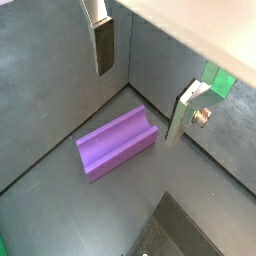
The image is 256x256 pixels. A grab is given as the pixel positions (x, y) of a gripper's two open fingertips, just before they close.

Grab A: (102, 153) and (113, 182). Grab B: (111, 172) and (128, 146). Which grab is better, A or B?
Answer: A

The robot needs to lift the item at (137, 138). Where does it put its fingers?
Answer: [[117, 144], [128, 172]]

